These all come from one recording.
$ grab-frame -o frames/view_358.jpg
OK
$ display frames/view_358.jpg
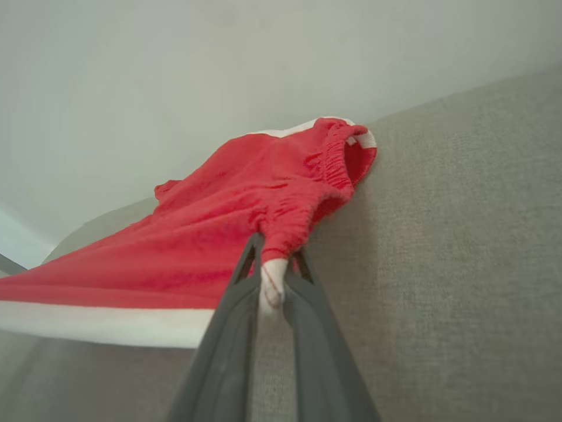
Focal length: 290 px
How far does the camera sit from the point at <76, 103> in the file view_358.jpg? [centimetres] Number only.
54.8
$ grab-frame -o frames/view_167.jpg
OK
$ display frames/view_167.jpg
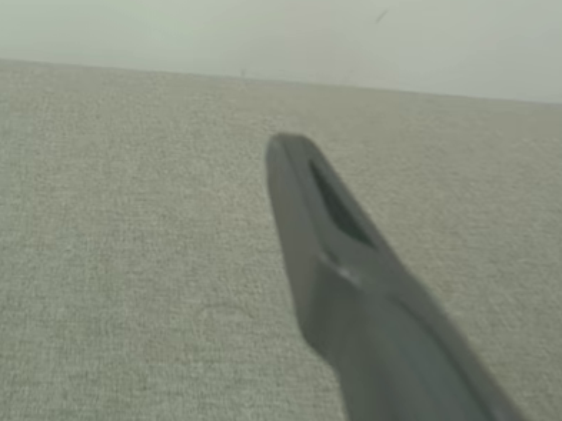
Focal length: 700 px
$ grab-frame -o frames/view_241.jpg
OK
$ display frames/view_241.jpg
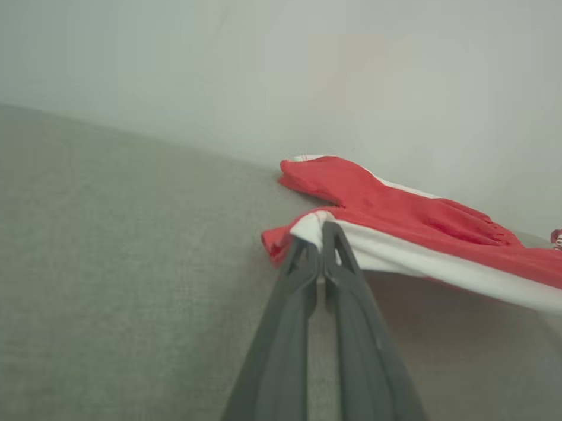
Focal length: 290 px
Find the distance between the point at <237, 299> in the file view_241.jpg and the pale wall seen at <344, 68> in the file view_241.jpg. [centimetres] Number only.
40.5
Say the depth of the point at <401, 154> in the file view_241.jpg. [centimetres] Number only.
54.6
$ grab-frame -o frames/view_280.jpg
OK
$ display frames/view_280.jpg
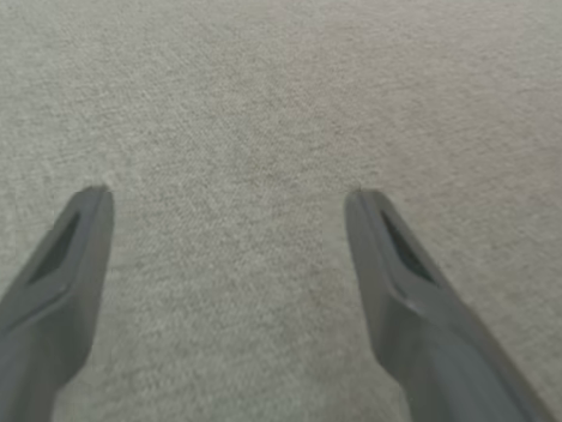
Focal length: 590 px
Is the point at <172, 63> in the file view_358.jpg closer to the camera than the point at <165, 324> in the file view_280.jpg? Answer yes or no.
No
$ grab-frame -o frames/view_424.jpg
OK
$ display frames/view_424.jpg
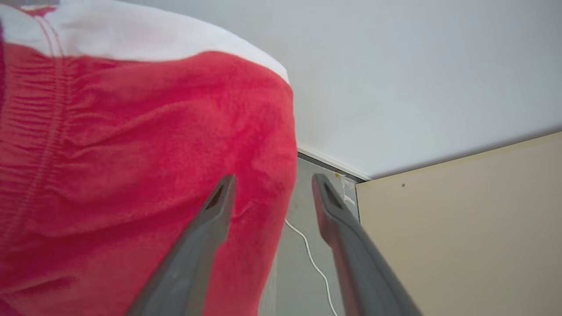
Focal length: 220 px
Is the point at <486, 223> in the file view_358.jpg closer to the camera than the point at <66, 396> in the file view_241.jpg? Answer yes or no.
No
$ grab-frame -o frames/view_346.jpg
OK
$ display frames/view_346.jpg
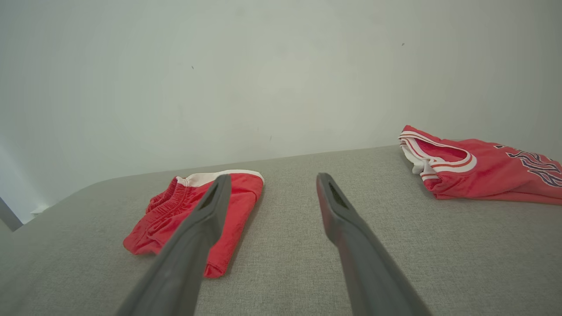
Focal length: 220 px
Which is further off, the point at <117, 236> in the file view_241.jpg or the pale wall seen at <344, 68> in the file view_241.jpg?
pale wall seen at <344, 68> in the file view_241.jpg
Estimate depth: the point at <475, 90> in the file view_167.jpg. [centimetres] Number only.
75.8
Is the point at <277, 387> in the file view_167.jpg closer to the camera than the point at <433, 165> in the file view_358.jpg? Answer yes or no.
No
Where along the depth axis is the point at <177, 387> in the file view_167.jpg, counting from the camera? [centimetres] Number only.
25.3
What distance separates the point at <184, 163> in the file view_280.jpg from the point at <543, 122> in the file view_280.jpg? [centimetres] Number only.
11.8
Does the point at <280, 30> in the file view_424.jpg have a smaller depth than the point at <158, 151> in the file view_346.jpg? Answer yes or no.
Yes
